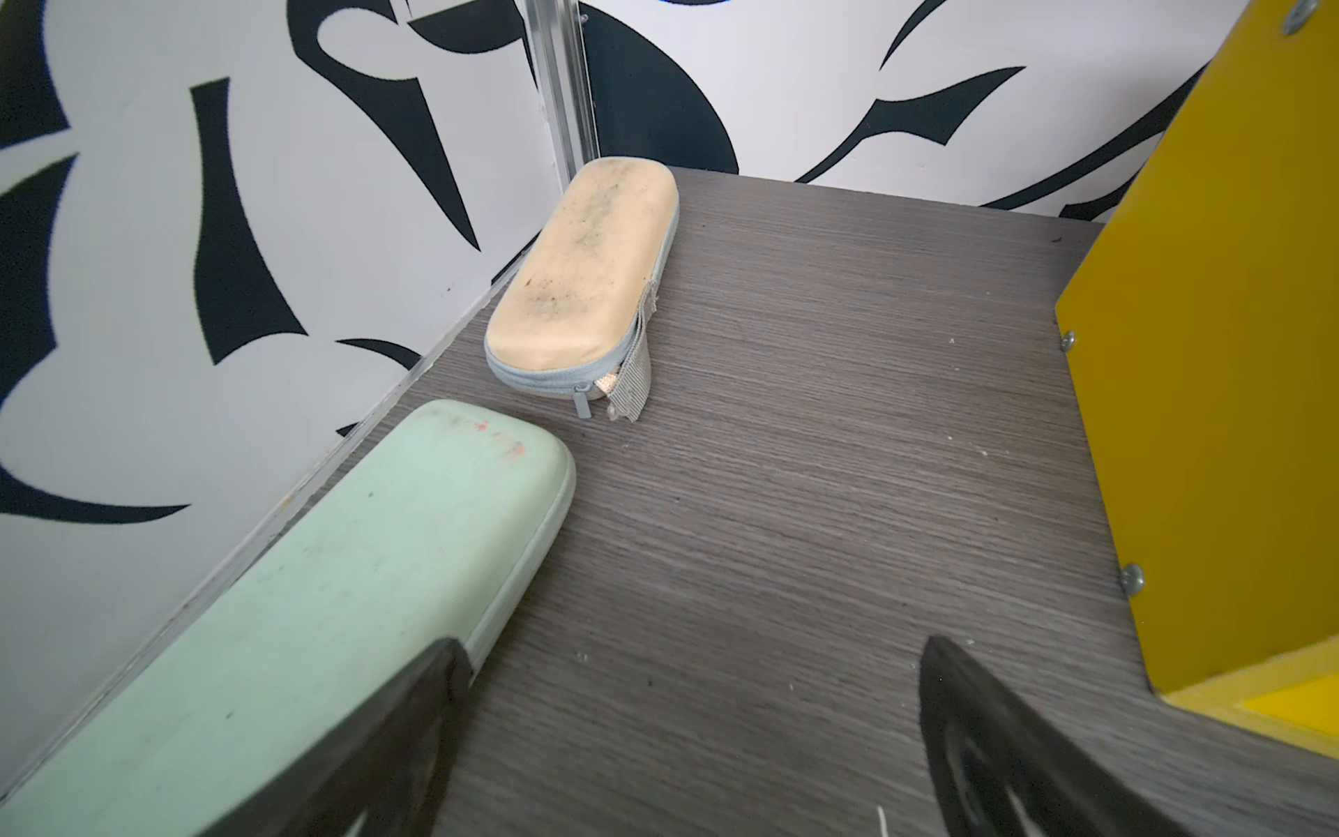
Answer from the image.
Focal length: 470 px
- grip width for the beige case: 7.1 cm
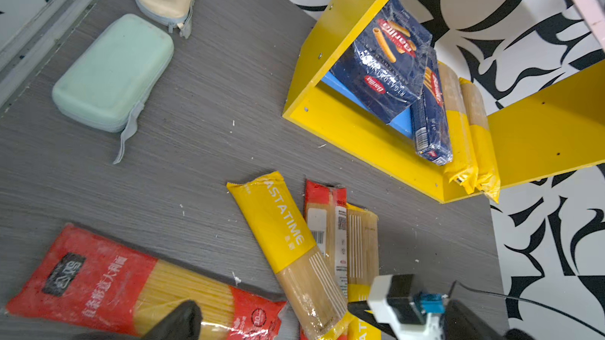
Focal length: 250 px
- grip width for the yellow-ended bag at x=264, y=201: 8.1 cm
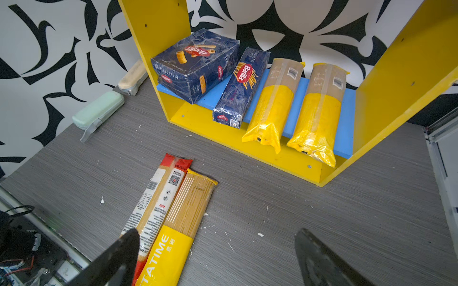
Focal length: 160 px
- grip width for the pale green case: 8.1 cm
